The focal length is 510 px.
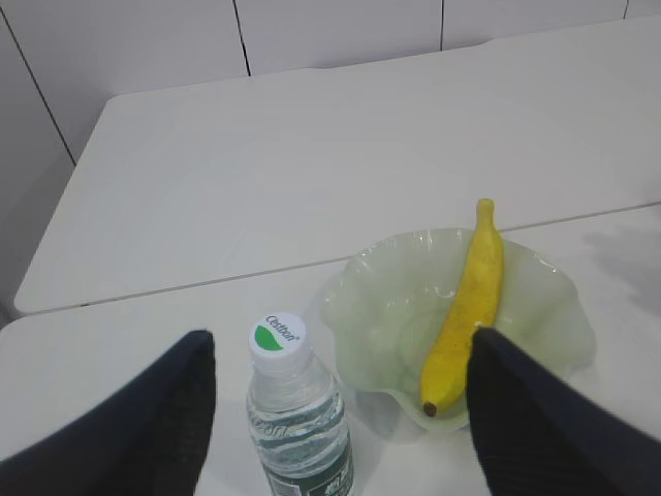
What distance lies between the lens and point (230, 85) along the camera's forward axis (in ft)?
3.310

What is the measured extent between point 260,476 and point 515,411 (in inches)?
13.36

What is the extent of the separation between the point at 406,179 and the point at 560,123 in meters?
0.273

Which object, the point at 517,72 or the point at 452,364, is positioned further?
the point at 517,72

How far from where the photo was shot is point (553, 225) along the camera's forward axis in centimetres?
58.8

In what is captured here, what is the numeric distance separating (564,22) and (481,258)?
0.839 metres

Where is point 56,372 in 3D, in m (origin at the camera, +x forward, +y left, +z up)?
(0.481, 0.259, -0.133)

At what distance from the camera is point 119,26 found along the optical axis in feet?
3.063

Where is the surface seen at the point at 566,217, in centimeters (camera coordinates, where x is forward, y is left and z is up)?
(59.9, -27.5, 1.6)

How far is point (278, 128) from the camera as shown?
84.5 centimetres

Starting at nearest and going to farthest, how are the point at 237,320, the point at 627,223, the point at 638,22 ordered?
the point at 237,320
the point at 627,223
the point at 638,22

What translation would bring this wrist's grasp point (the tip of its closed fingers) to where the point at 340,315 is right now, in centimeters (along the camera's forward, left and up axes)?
(33.1, -0.5, -4.3)

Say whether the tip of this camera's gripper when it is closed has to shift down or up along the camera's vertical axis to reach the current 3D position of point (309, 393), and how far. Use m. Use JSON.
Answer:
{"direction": "down", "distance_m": 0.056}

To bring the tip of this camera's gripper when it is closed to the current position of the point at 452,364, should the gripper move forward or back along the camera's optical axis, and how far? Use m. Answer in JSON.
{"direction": "forward", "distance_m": 0.280}

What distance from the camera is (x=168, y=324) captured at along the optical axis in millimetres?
516

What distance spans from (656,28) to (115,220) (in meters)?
1.088

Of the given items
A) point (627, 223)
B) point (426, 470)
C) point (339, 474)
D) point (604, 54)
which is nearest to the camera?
point (339, 474)

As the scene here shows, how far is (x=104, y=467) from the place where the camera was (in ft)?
0.222

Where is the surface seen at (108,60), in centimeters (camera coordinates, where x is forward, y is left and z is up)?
(96.9, 42.1, 32.3)

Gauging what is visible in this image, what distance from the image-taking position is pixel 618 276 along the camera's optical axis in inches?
20.33

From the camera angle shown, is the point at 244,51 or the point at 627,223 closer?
the point at 627,223

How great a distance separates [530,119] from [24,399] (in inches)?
29.47

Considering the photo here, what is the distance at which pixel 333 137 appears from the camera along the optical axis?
807mm

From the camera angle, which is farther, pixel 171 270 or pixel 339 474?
pixel 171 270

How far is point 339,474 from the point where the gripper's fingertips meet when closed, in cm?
22.9

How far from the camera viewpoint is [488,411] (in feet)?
0.346

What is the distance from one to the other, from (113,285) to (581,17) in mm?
1051
